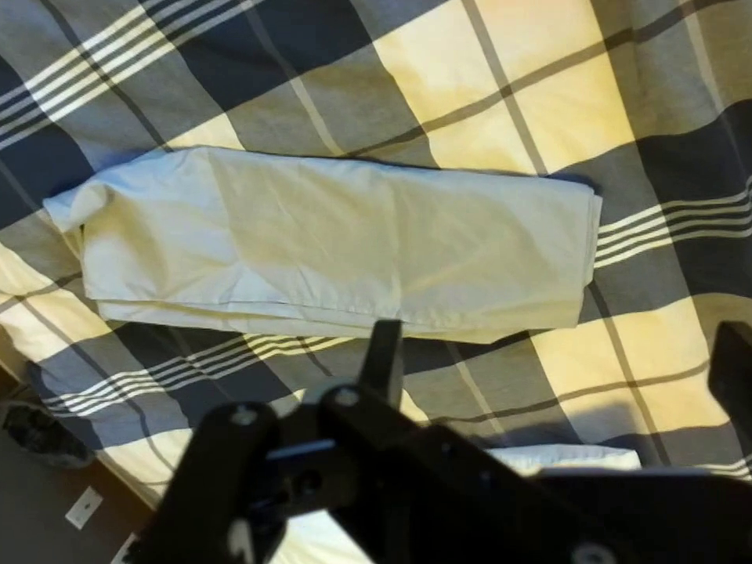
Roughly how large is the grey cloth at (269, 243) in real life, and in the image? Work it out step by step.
Actual size ≈ 48.0 cm
Endpoints: (55, 224), (591, 273)
Apparent size = sqrt((591 - 55)^2 + (273 - 224)^2) = 538 px
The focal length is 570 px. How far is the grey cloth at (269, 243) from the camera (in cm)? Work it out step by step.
Depth = focal length * actual size / apparent size = 570 * 48.0 / 538 = 50.9 cm
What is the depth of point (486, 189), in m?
0.481
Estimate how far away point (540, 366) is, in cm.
58.6
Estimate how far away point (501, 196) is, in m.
0.480
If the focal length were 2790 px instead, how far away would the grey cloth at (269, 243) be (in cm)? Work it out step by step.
Depth = focal length * actual size / apparent size = 2790 * 48.0 / 538 = 248.9 cm
